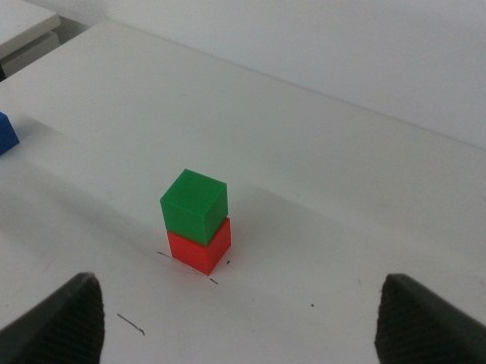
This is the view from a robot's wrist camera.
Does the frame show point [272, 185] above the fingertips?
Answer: Yes.
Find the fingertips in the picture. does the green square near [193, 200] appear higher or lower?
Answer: In the picture, the green square near [193, 200] appears higher than the fingertips.
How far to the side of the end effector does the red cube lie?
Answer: Probably 2.8 cm to the left.
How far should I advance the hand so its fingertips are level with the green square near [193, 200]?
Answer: Roughly 32.0 cm ahead of the tips.
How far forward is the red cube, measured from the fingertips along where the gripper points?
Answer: Roughly 33.7 cm ahead of the tips.
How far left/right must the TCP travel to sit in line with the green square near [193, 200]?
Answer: Close to 3.2 cm to the left.
